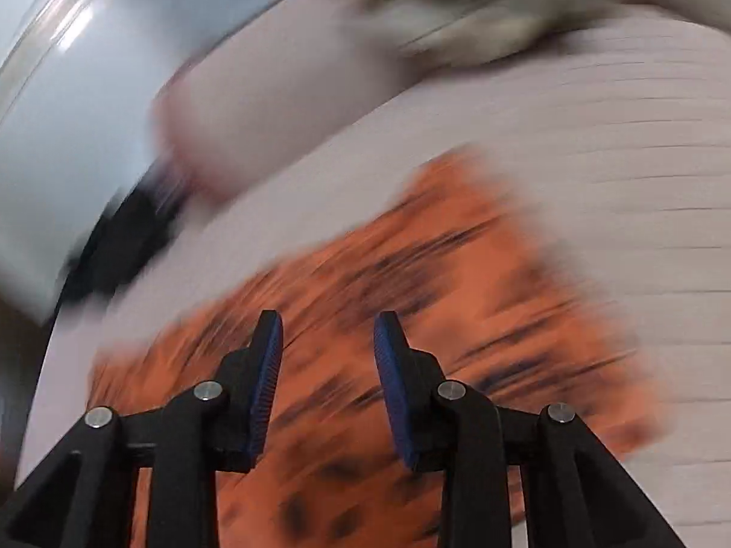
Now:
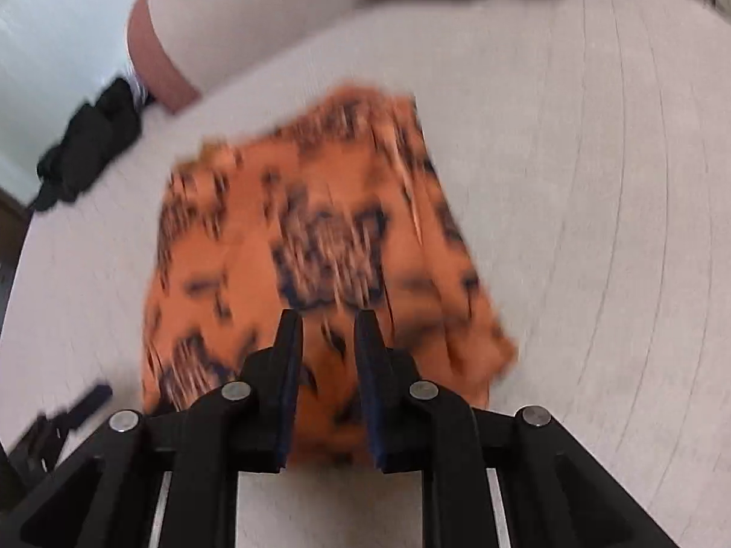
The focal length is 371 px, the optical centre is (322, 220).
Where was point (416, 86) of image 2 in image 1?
[495, 155]
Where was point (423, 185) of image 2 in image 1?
moved
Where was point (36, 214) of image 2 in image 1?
[58, 320]
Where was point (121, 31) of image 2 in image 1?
[142, 129]
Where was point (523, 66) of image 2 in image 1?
[590, 119]
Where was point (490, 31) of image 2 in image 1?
[545, 92]
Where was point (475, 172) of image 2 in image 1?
[586, 226]
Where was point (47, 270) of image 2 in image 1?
[77, 380]
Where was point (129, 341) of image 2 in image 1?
hidden
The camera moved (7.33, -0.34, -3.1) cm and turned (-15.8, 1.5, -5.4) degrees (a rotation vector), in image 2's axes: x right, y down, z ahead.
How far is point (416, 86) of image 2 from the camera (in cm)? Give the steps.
Same point in image 1: (495, 155)
Lens distortion: too large to triangulate
Depth ≈ 31.9 cm
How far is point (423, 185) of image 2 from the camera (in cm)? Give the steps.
Same point in image 1: it moved, so can't triangulate
Depth ≈ 20.9 cm
